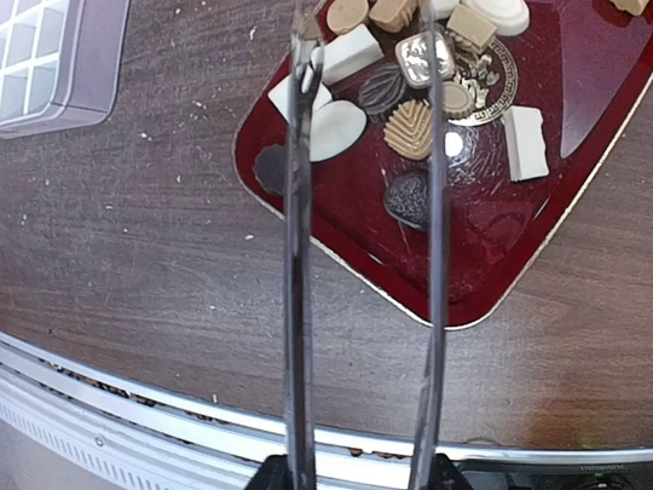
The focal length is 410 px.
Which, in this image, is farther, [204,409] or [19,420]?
[19,420]

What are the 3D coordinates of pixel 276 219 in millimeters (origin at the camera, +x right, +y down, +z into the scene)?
(-29, -15, 240)

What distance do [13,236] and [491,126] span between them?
1.354ft

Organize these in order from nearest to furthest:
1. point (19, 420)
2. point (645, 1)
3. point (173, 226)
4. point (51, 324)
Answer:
point (645, 1) < point (173, 226) < point (51, 324) < point (19, 420)

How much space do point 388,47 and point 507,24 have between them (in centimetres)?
6.4

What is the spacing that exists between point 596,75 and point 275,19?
19.0 centimetres

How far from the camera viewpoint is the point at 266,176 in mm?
210

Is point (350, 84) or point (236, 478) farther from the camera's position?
point (236, 478)

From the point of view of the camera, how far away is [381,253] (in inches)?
8.74

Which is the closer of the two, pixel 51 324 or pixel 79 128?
pixel 79 128

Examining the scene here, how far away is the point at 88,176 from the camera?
11.02 inches

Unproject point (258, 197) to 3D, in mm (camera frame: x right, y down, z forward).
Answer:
(-37, -25, 218)

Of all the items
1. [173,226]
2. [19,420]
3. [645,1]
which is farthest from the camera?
[19,420]

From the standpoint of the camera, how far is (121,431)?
1.003ft

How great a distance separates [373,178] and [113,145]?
0.635ft

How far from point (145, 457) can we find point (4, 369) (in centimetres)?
22.8

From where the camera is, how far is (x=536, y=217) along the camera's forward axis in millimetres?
195

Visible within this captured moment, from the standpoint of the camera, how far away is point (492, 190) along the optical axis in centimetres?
20.1

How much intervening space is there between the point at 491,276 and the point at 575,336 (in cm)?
6.4

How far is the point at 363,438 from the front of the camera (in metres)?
0.24

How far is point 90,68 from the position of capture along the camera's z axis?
9.23 inches

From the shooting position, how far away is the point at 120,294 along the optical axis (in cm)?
28.4

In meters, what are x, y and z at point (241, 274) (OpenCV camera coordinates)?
(-0.053, 0.018, 0.251)
